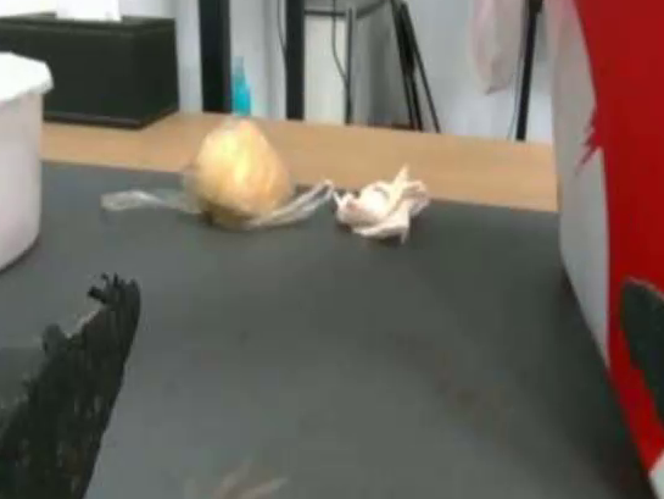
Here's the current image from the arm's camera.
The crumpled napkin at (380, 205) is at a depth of 49.9 centimeters.
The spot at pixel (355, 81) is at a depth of 207.5 centimeters.
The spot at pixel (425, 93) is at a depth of 294.6 centimeters.
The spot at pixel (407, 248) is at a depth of 47.2 centimeters.
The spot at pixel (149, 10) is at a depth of 94.9 centimeters.
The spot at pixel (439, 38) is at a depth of 296.1 centimeters.
